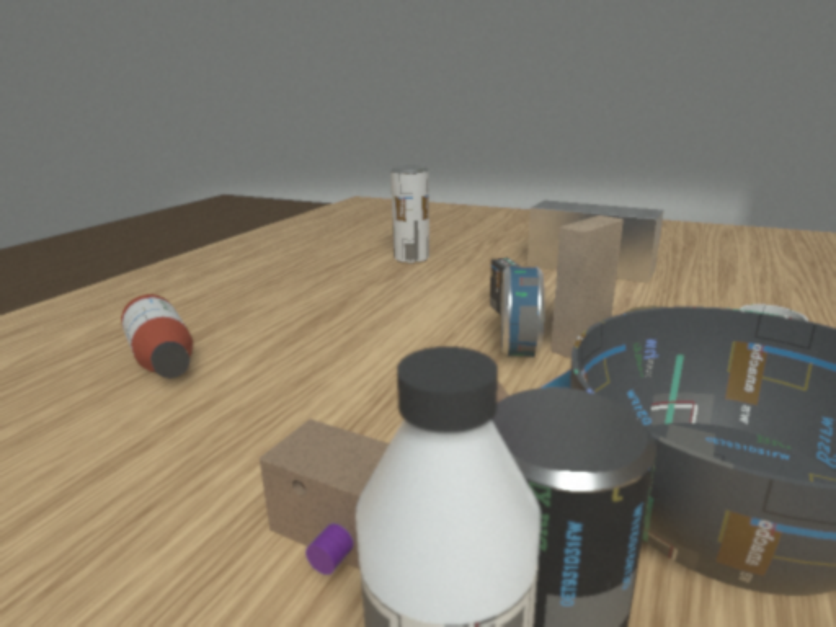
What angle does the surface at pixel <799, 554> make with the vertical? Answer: 16 deg
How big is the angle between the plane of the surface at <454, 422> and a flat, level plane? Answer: 90 deg
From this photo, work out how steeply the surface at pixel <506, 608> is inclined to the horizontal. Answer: 89 deg
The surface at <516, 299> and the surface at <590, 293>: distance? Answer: 0.08 m
